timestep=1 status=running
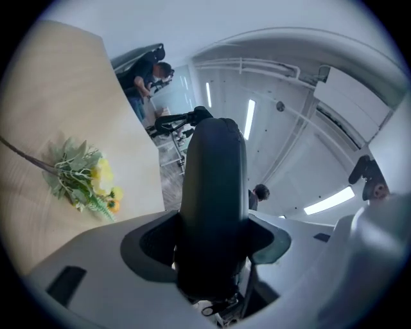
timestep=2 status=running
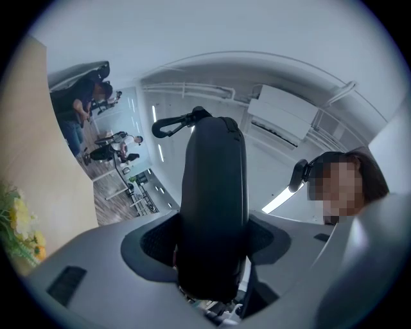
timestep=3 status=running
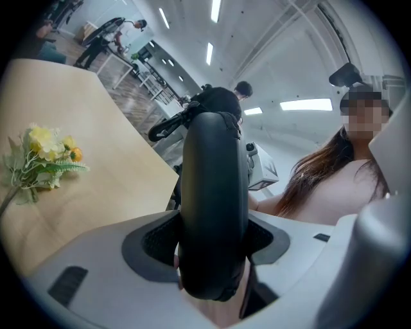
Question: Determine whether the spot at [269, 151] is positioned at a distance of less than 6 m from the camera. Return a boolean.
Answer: true

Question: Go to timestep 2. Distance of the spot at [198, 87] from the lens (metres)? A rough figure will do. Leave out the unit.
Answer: 1.8

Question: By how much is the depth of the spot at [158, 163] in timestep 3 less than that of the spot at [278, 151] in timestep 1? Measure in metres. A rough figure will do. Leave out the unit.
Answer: 2.1

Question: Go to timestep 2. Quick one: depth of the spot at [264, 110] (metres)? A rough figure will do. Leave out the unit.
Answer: 1.3

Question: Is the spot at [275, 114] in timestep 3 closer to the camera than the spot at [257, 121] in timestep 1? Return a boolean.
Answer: true

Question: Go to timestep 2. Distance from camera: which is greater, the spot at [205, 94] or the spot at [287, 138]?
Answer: spot at [205, 94]

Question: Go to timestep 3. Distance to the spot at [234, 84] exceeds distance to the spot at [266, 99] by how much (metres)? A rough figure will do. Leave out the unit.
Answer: 0.8

